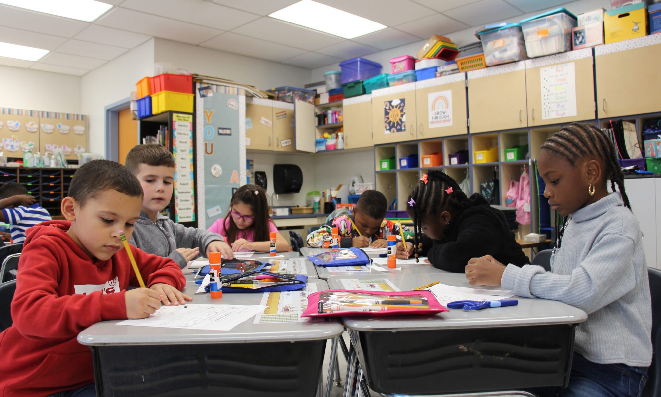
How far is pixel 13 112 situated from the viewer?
6176mm

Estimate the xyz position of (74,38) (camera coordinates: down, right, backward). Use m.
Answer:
(-1.84, -2.95, -5.20)

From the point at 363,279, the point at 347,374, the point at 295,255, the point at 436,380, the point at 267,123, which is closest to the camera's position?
the point at 436,380

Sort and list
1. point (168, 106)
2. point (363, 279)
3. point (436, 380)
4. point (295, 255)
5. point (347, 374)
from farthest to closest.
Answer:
point (168, 106) > point (295, 255) > point (363, 279) > point (347, 374) > point (436, 380)

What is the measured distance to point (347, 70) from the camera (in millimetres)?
5672

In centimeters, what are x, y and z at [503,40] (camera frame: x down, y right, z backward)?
(-145, 159, -413)

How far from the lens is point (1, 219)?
354cm

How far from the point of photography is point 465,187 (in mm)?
4742

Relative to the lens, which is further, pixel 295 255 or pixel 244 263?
pixel 295 255

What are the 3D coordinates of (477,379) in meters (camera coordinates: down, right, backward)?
(0.40, 0.33, -1.00)

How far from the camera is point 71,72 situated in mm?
6668

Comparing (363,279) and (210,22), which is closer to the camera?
(363,279)

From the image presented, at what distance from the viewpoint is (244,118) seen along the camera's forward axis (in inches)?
204

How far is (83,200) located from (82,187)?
33 millimetres

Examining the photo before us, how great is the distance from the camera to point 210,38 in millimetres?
5246

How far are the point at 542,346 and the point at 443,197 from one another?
3.16 ft

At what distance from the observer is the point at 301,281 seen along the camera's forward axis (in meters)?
1.42

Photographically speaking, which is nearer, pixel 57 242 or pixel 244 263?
pixel 57 242

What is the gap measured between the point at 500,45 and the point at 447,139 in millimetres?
1052

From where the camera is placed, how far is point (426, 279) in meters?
1.51

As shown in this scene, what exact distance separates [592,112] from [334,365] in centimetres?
309

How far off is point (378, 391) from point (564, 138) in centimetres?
85

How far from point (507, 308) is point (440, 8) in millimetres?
4071
